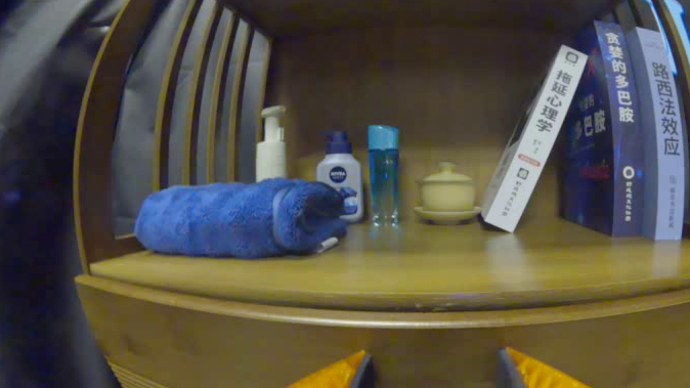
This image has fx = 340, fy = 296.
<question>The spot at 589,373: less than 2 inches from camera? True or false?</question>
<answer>False.</answer>
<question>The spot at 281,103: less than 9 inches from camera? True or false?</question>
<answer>False.</answer>
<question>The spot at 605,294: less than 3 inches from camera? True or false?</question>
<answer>False.</answer>
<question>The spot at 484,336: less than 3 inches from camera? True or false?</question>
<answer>False.</answer>
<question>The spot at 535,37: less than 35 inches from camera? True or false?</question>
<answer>True.</answer>
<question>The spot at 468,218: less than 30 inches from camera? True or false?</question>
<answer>True.</answer>
